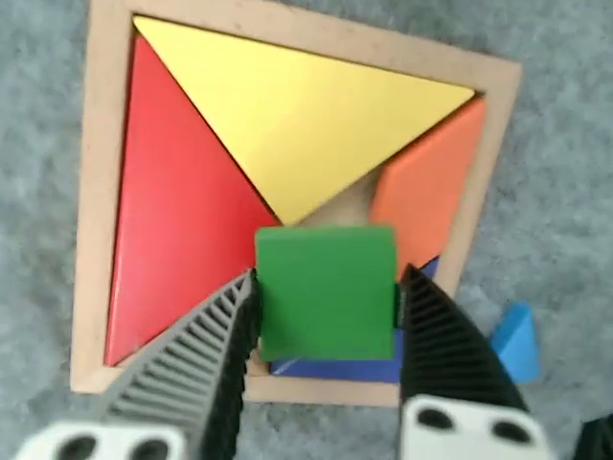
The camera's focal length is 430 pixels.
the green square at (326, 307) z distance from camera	0.127m
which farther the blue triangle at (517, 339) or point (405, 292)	the blue triangle at (517, 339)
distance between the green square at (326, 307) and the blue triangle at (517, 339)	0.074m
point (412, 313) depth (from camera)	0.105m
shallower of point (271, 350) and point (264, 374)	point (271, 350)
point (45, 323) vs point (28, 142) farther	point (45, 323)
